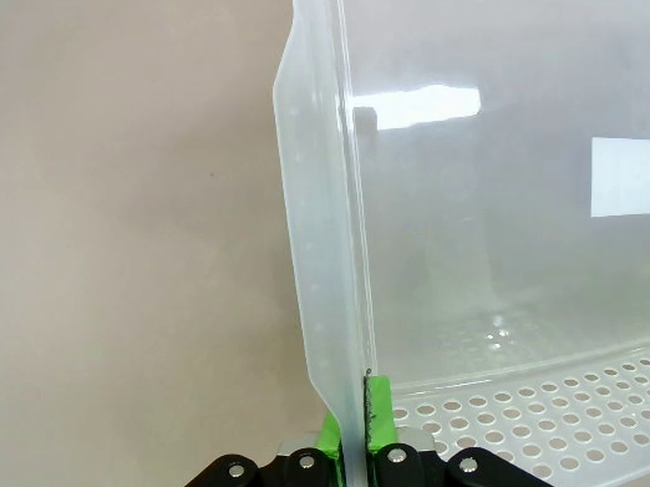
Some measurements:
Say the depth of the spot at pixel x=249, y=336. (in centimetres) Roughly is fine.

21 centimetres

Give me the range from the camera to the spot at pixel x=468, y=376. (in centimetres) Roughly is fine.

21 centimetres

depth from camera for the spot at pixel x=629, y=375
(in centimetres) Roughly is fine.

18 centimetres

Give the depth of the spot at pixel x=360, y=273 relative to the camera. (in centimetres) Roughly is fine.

20 centimetres

